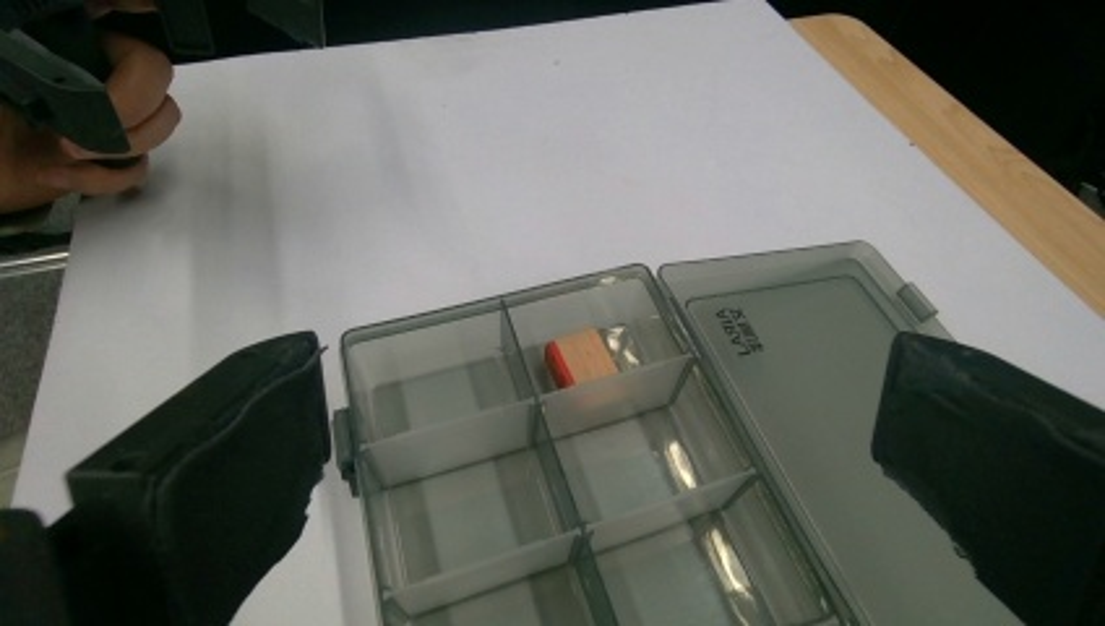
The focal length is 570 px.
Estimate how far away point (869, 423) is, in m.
0.247
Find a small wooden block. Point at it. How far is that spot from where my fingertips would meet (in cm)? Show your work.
Where the fingertips would meet: pixel (596, 345), depth ≈ 11.2 cm
Small wooden block: pixel (577, 356), depth ≈ 24.5 cm
Forward = object depth - fingertip depth = 24.5 - 11.2 = 13.3 cm
Right of the fingertips ≈ 0.2 cm
Down from the fingertips ≈ 1.2 cm
Straight-line distance = √(forward² + right² + down²) = √(13.3² + 0.2² + 1.2²) = 13.4 cm
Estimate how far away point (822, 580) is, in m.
0.176
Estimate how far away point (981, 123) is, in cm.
42.7
